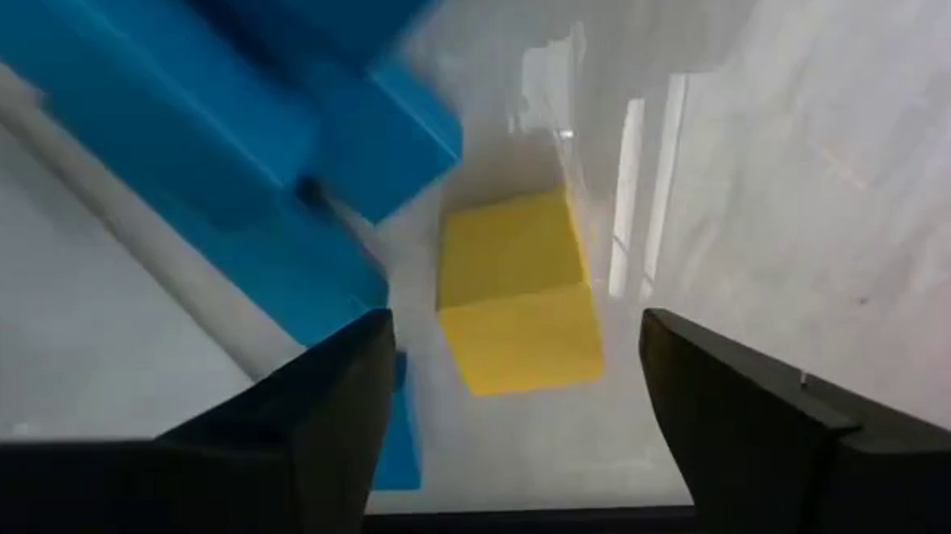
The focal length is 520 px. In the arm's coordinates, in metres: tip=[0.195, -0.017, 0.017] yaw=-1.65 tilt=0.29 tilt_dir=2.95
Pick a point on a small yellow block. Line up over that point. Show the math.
Small yellow block: at (522, 287)
Going straight down, the gripper lands at: (512, 338)
Gap right in the image ≈ 0.001 m
Gap up in the image ≈ 0.014 m
Image right, in the arm's axes = (cos(yaw), sin(yaw)) = (cos(-1.65), sin(-1.65)) = (-0.079, -0.997)
Image up, in the arm's axes = (-sin(yaw), cos(yaw)) = (0.997, -0.079)
Move = gap right × image right + gap up × image up = 0.001 × (-0.079, -0.997) + 0.014 × (0.997, -0.079) = (0.014, -0.002) m
Target = tip + move = (0.195, -0.017) + (0.014, -0.002) = (0.209, -0.019) m
Length of the move = √(0.014² + (-0.002)²) = 0.014 m
Lined up to begin with (within 0.02 m)? 0.014 < 0.02, so yes
